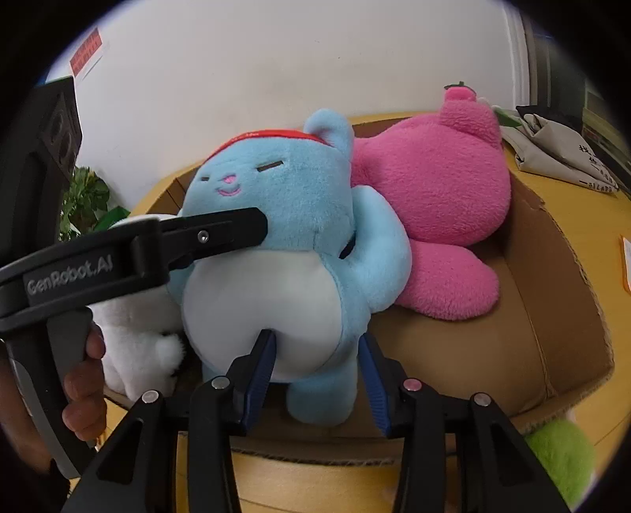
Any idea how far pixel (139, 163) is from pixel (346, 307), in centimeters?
103.8 centimetres

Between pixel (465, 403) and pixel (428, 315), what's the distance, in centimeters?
10.8 centimetres

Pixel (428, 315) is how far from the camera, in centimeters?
16.9 centimetres

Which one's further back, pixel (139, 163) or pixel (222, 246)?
pixel (139, 163)

